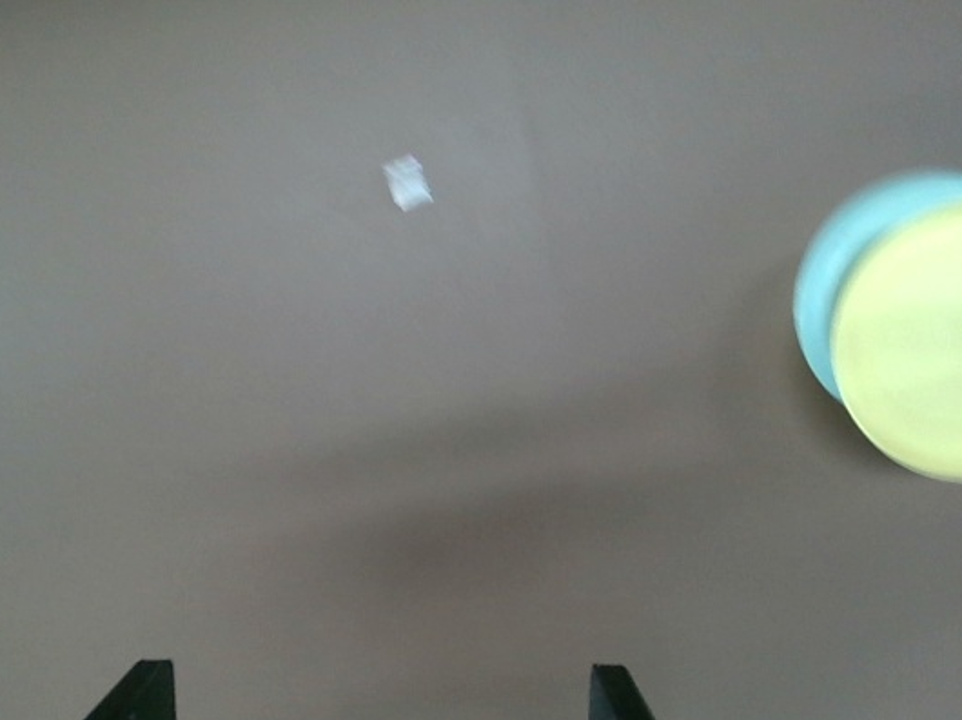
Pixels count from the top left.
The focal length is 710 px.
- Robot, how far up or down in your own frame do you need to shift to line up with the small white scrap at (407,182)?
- Up 7.8 inches.
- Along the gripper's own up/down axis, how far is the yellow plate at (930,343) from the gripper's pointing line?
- Up 3.2 inches.
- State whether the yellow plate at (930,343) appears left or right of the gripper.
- Right.
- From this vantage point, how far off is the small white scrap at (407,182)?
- 20.0 inches.
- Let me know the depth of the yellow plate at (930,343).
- 16.3 inches.
